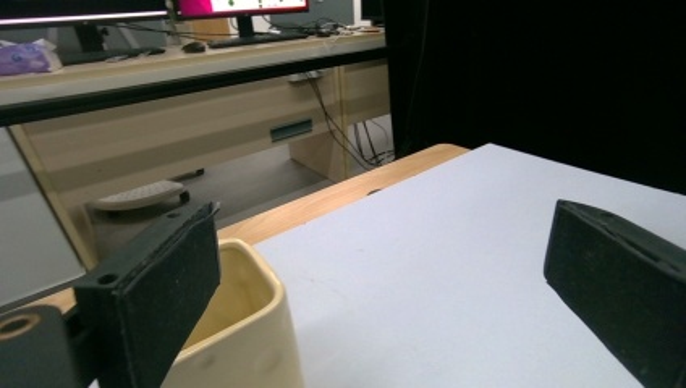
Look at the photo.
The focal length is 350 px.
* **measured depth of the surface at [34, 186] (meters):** 1.08
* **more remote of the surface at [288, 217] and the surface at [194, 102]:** surface at [194, 102]
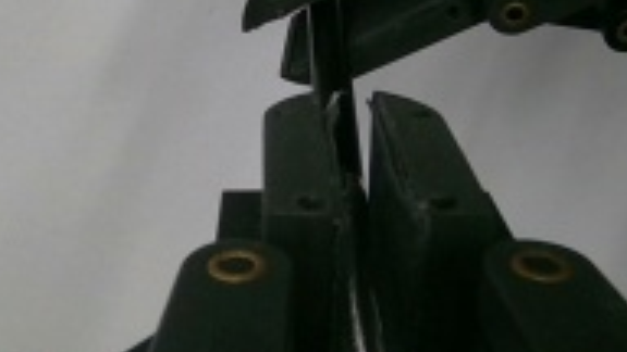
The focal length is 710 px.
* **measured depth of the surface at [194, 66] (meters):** 0.21
